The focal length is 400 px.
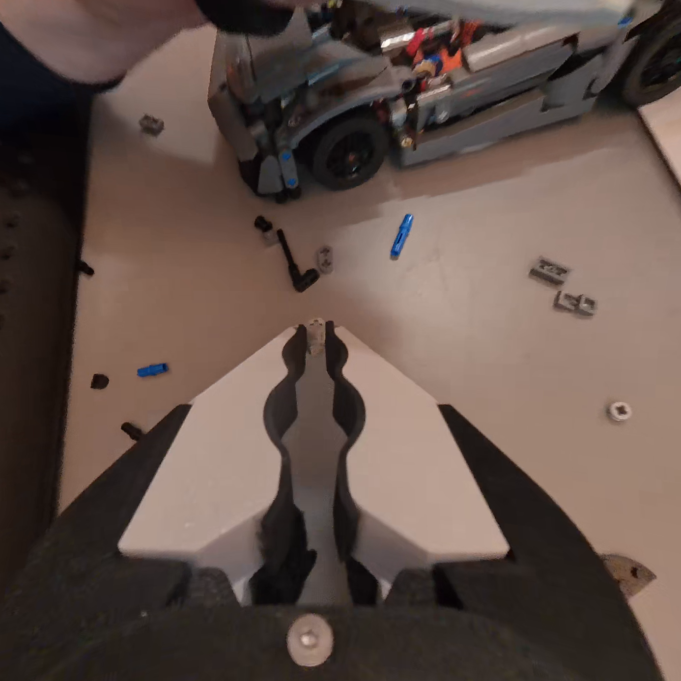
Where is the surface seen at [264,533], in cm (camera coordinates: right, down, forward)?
(-1.4, 3.4, 6.7)

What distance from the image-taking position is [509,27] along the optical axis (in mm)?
202

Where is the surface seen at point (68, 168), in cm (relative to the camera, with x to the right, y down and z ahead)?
(-17.3, -10.8, 24.6)

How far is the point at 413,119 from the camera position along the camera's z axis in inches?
8.51

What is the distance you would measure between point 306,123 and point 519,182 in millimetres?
118

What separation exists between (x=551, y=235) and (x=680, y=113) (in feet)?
0.322

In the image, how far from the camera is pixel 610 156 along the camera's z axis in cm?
22.7

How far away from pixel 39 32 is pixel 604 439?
0.315 meters

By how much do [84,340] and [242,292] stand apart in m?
0.093

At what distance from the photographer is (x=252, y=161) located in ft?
0.702

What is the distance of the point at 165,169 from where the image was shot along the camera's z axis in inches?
10.03

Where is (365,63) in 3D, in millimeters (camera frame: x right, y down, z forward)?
(10, -128, 195)

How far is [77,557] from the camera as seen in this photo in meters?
0.057

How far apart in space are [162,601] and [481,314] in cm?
18.0

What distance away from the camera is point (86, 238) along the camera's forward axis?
0.785 feet

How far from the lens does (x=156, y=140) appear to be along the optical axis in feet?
0.872

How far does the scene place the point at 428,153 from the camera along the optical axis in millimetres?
224
